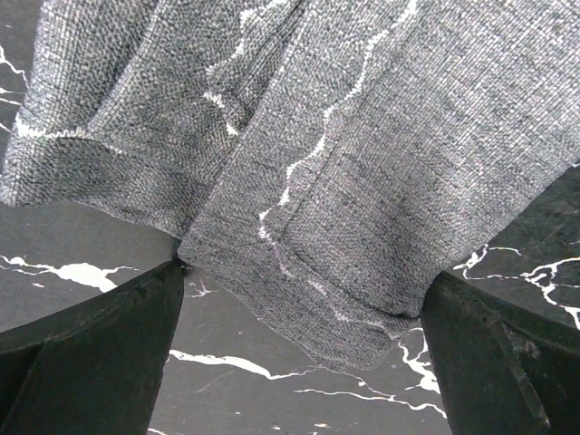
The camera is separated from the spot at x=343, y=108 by 10.6 centimetres.
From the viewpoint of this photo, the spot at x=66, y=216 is 13.9 centimetres away.
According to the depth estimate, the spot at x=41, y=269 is 15.1 centimetres from the camera.
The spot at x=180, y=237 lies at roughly 12.8 centimetres from the camera.
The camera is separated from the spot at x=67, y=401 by 7.8 centimetres.
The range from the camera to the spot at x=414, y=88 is 10.3 centimetres.
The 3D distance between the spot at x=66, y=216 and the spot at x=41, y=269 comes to 2.8 centimetres.
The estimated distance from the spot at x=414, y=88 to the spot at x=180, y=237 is 8.4 centimetres.
